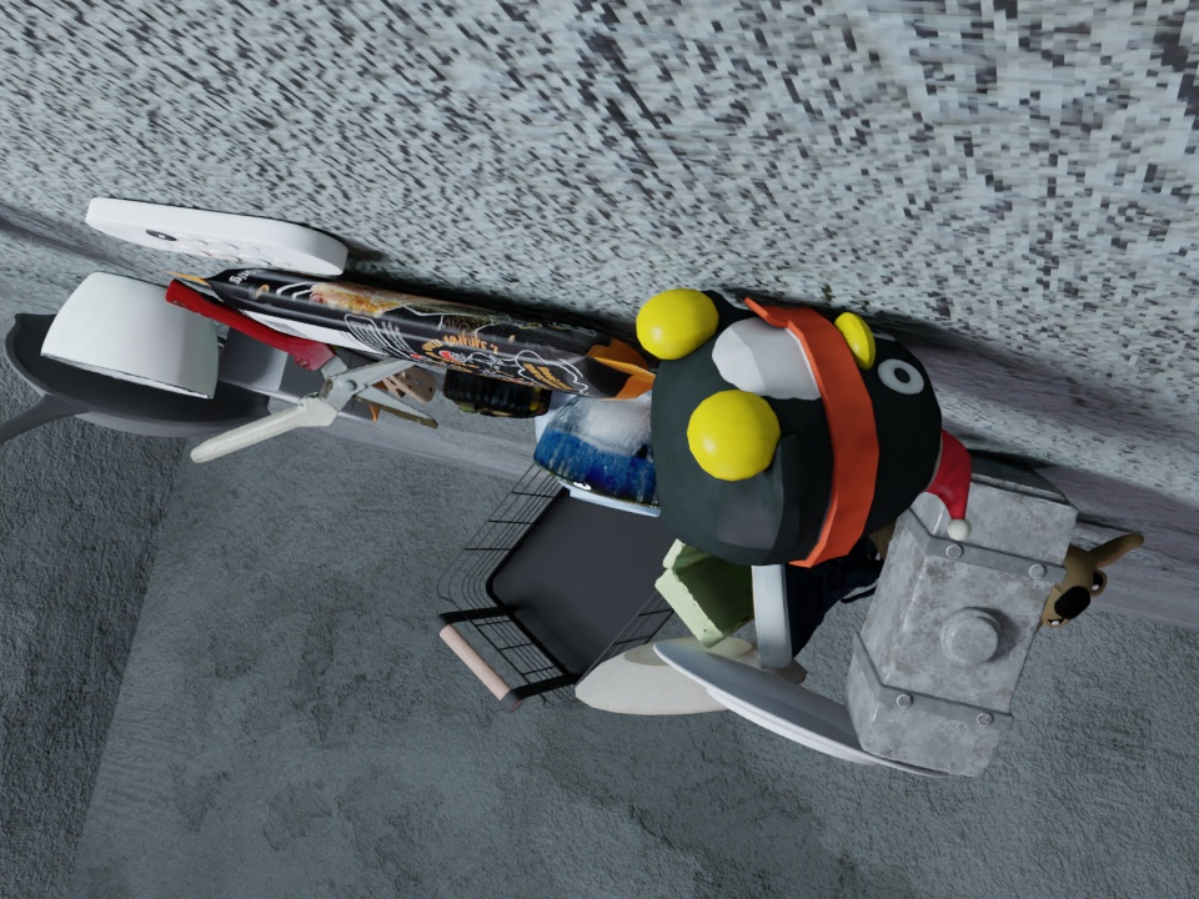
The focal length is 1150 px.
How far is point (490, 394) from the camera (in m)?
0.748
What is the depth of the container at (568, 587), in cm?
103.6
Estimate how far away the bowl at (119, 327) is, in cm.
81.0
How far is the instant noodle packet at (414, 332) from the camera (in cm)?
57.2
